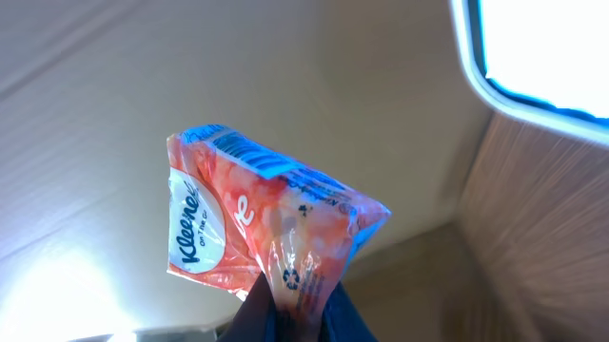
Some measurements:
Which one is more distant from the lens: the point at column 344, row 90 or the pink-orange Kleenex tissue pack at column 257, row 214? The point at column 344, row 90
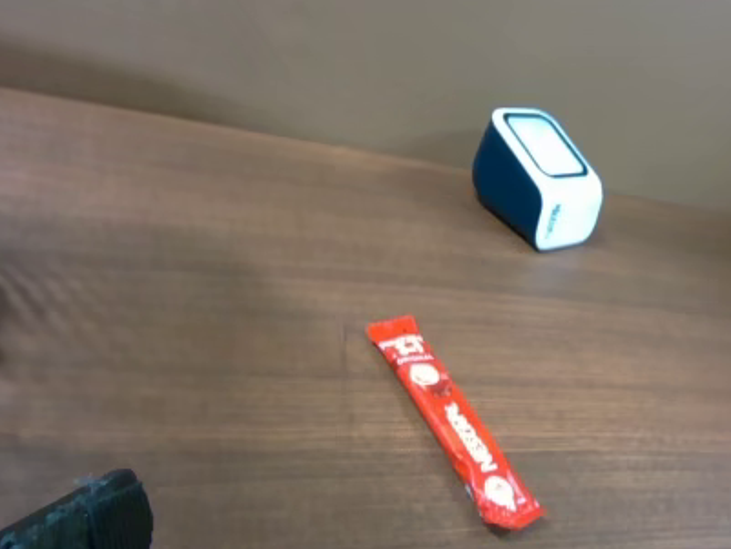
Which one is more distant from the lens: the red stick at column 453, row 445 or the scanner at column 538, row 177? The scanner
